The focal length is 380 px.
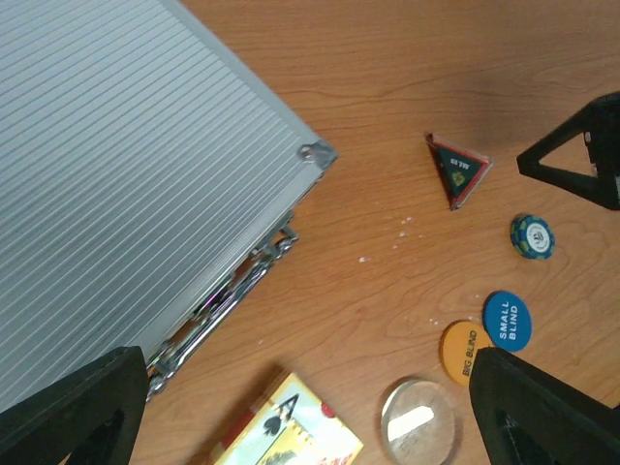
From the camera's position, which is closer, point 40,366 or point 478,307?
point 40,366

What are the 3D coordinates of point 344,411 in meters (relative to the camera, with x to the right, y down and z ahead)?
(0.025, 0.118, 0.251)

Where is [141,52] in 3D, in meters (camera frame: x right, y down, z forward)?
(-0.084, -0.093, 0.191)

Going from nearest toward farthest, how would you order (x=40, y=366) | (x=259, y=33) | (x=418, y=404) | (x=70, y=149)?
(x=40, y=366)
(x=70, y=149)
(x=418, y=404)
(x=259, y=33)

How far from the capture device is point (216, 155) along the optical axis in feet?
0.626

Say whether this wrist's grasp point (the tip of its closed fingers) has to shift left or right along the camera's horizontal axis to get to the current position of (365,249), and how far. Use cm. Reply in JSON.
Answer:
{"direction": "right", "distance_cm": 4.4}

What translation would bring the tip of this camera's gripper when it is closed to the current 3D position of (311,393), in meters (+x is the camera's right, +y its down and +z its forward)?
(0.002, 0.061, 0.130)

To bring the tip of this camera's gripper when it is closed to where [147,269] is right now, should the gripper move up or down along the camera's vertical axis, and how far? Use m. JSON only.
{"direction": "up", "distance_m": 0.019}

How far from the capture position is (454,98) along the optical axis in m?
0.351

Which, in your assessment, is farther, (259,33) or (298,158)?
(259,33)

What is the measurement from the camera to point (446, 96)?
1.142 feet

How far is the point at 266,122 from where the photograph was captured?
0.670 ft

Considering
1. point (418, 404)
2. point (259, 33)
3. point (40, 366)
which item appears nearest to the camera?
point (40, 366)

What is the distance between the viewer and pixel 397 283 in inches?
11.26

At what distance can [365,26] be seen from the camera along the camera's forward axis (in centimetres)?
33.6

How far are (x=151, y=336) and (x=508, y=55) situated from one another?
0.427m

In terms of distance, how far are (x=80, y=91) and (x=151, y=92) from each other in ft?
0.103

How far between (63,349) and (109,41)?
14.8 cm

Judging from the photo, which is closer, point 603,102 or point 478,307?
point 603,102

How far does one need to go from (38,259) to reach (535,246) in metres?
0.354

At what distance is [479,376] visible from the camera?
0.301 ft

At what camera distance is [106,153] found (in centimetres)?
17.4

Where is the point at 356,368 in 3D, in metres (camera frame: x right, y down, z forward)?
(0.035, 0.092, 0.260)

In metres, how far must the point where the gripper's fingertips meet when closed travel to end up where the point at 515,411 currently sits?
0.046

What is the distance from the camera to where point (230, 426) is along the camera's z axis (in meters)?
0.226

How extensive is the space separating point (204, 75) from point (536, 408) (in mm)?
199

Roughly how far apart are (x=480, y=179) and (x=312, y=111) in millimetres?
159
